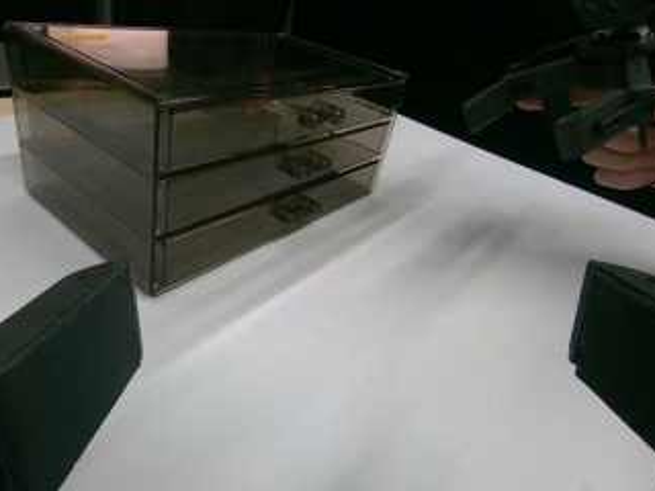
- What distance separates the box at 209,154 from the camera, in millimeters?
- 219 mm
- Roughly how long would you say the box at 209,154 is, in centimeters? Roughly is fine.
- 26 cm
